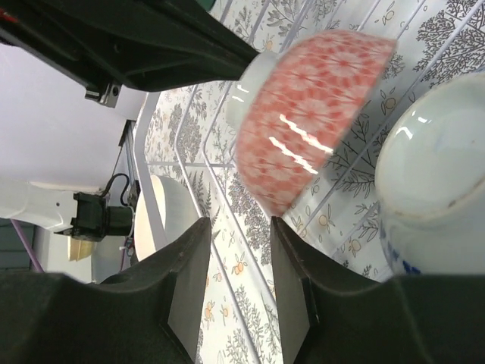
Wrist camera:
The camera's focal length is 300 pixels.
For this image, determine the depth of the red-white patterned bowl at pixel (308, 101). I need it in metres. About 0.125 metres
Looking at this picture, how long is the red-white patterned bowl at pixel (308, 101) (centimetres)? About 9.1 centimetres
